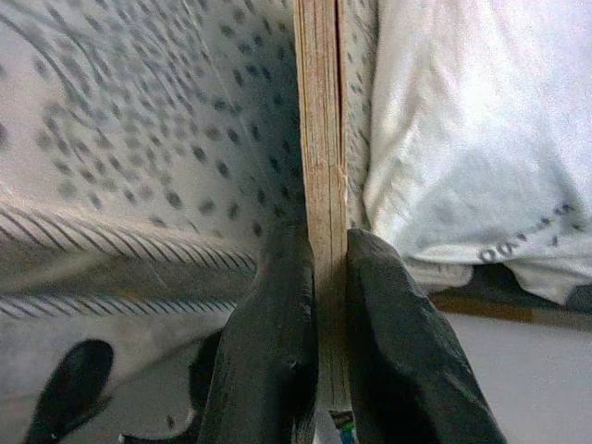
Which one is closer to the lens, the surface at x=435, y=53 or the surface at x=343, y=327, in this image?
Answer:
the surface at x=343, y=327
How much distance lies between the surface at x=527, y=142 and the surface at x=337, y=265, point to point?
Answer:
~23.5 centimetres
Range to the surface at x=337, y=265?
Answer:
~8.1 centimetres
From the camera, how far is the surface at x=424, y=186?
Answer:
~27.4 centimetres
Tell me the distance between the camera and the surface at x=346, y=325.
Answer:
~8.1 centimetres
